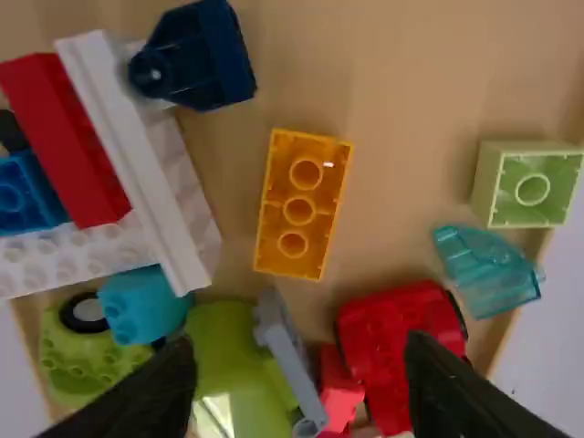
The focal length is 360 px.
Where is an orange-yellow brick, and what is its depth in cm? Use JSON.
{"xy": [300, 205], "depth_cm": 15.2}
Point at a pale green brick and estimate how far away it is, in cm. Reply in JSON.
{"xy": [497, 182], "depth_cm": 14.0}
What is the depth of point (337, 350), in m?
0.20
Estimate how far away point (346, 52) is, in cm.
14.4
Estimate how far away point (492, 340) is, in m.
0.20
